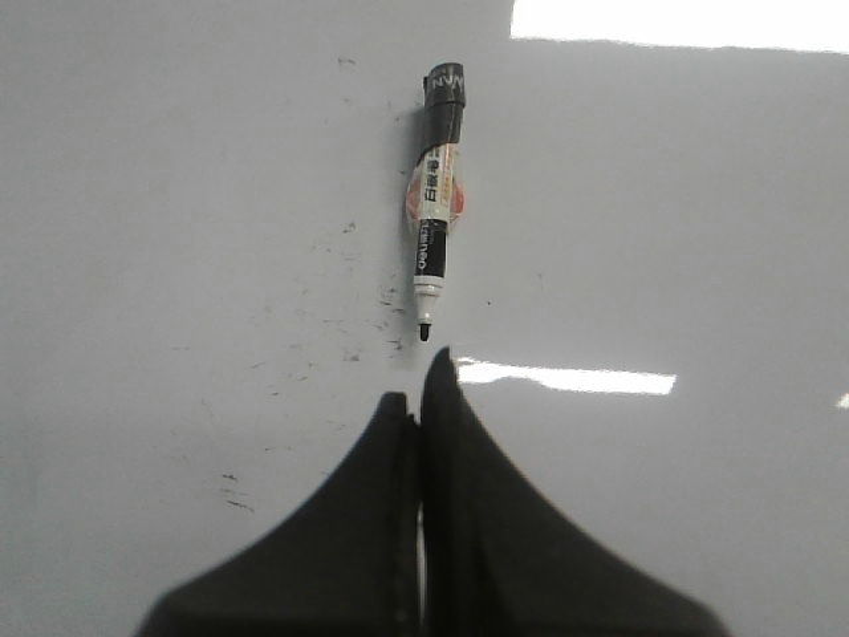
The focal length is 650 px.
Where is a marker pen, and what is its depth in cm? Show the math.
Pixel: (434, 193)
Opposite edges: (433, 317), (436, 67)
Size in pixels = √((436 - 433)² + (317 - 67)²) = 250 px
Actual size ≈ 12.5 cm
Distance = focal length × actual size / size in pixels = 650 × 12.5 / 250 = 32.5 cm
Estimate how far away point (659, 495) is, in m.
0.318
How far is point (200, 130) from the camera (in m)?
0.345
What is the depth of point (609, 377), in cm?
32.8
